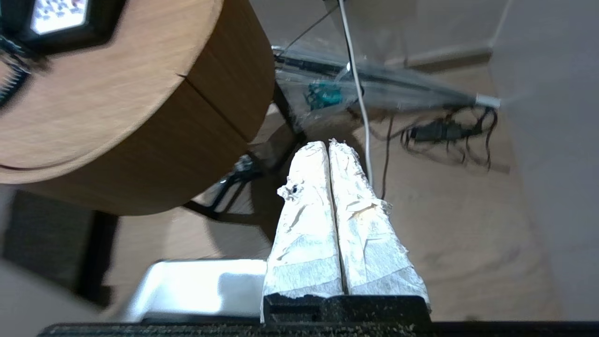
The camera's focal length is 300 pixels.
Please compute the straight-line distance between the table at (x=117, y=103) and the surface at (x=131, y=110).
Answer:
2.4 cm
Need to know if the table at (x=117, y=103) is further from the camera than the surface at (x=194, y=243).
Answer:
No
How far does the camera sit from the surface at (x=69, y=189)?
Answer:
31.7 cm
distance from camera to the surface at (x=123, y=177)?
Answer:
32.2 cm
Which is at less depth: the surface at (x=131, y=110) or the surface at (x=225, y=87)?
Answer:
The surface at (x=131, y=110)
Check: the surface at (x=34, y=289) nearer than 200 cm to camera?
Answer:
Yes
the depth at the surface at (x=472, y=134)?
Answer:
74.6 cm
